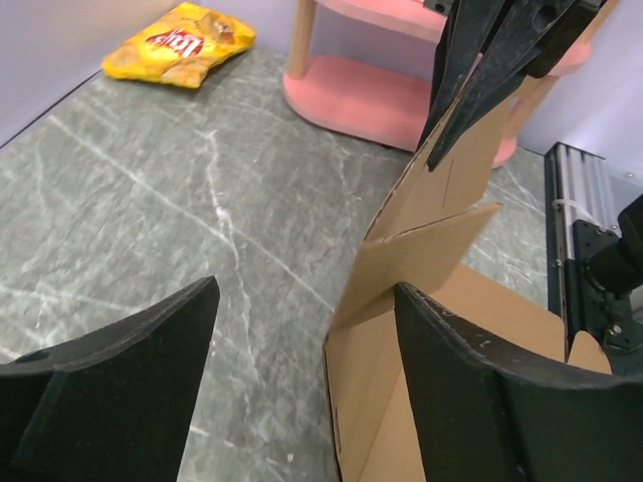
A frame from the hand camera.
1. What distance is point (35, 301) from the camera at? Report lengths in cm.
38.5
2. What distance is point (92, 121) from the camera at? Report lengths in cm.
52.9
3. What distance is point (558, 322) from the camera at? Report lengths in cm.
48.5
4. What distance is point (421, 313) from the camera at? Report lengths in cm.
11.2
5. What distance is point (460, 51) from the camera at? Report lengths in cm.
17.5
